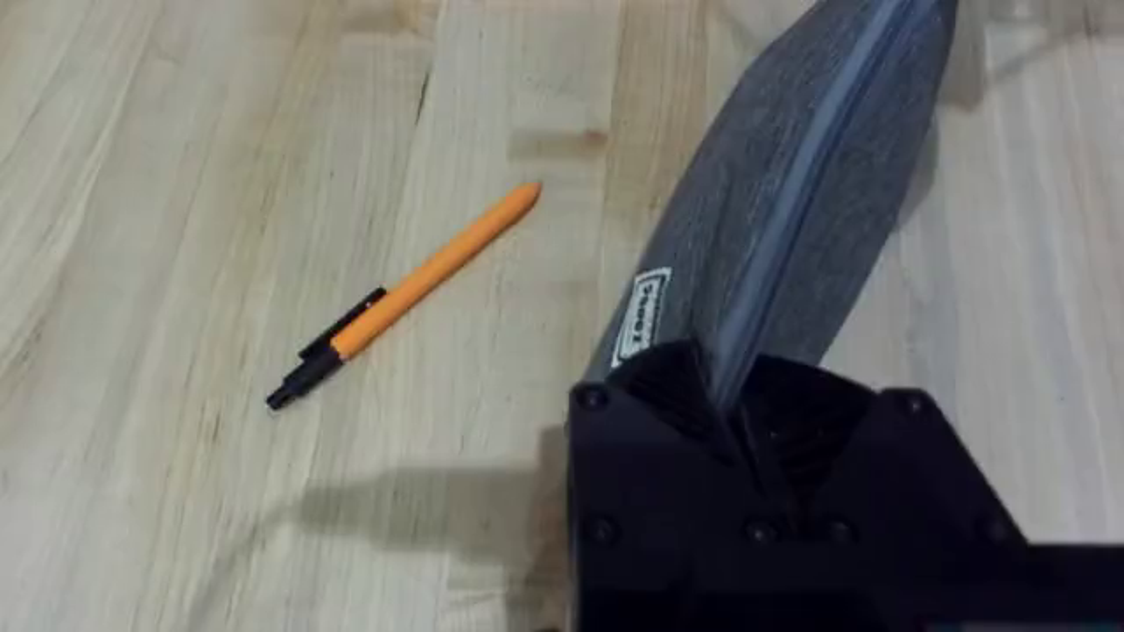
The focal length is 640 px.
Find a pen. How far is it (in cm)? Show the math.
Pixel: (369, 318)
Edges: (268, 402), (536, 183)
Apparent span = sqrt((536 - 268)**2 + (402 - 183)**2) = 346 px
Actual span ~ 14.5 cm
Depth = focal length * actual span / apparent span = 640 * 14.5 / 346 = 26.8 cm
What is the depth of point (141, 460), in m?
0.252
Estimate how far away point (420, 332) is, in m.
0.271
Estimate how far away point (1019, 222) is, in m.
0.297
